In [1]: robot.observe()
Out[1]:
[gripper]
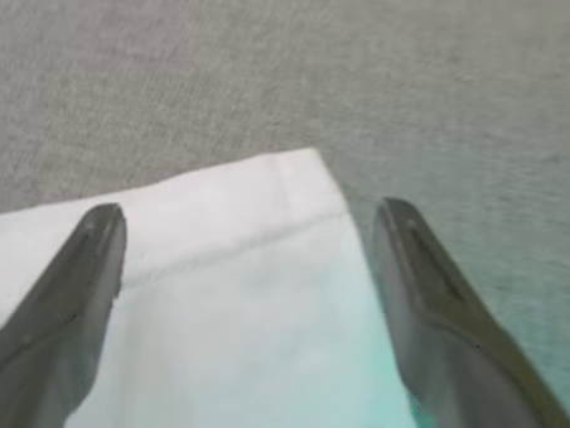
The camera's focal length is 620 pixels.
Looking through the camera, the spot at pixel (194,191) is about 4.8 inches away.
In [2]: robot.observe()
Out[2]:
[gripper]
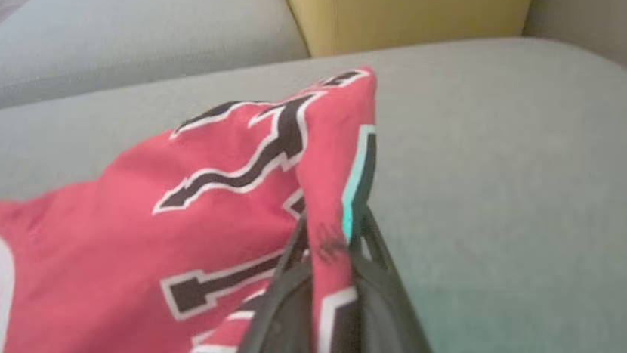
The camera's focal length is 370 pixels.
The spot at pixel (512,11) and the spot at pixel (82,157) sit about 20.9 inches from each other.
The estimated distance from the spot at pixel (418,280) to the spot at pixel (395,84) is 7.8 inches.
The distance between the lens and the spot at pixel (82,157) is 10.6 inches.
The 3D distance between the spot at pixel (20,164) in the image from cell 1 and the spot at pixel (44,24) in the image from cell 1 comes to 1.6 inches.
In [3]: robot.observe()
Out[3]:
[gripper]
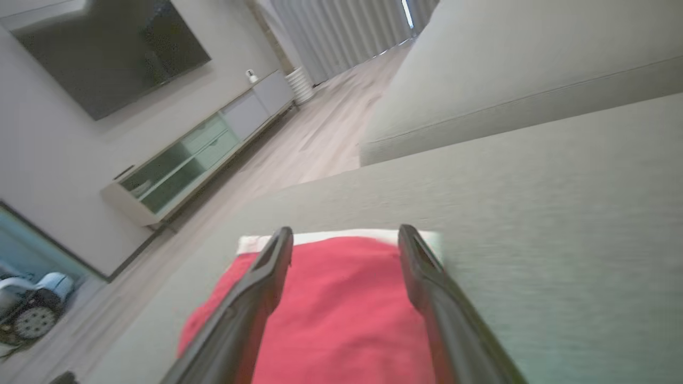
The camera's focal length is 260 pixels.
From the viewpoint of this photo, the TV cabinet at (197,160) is 81.6 inches away.
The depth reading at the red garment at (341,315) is 5.4 inches.
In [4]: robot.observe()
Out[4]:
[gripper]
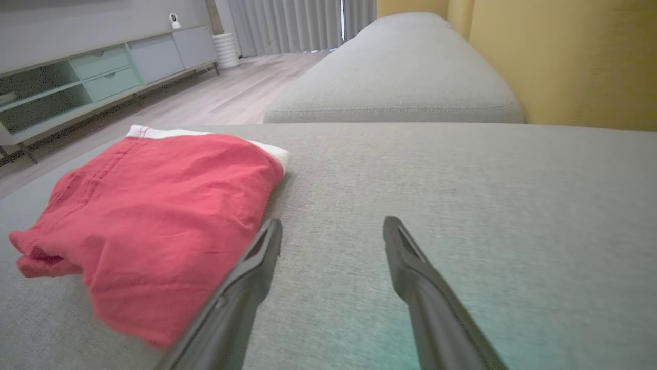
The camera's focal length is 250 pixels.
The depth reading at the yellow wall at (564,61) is 15.0 inches.
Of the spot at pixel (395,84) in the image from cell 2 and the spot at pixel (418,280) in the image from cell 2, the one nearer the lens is the spot at pixel (418,280) in the image from cell 2.
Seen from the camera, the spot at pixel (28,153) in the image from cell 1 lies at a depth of 5.0 inches.
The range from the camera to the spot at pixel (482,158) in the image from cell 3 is 9.5 inches.
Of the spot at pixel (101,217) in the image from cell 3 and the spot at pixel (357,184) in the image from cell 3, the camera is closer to the spot at pixel (357,184) in the image from cell 3.
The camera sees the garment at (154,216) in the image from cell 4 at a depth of 5.7 inches.
